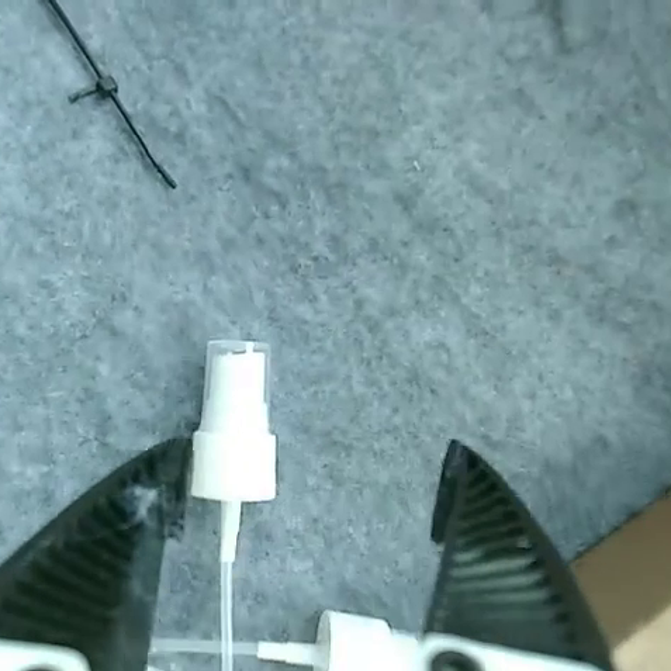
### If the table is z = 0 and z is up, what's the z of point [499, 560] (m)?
0.089 m.

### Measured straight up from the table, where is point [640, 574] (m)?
0.023 m.

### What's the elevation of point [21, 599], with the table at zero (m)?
0.093 m.

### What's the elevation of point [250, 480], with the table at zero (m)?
0.019 m.

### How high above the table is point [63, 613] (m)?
0.093 m.

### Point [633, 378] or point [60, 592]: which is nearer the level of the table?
Point [633, 378].

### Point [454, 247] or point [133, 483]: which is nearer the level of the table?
Point [454, 247].

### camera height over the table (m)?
0.179 m.

